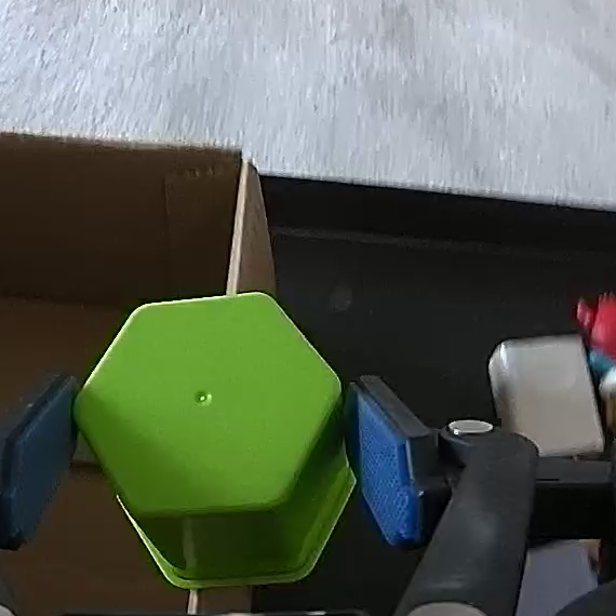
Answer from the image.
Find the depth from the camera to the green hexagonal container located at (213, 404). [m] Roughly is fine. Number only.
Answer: 0.13
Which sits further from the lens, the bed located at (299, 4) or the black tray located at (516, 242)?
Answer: bed
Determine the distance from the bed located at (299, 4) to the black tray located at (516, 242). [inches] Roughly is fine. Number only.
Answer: 9
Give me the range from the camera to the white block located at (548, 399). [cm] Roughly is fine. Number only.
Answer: 27
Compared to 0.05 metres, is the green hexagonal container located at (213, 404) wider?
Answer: no
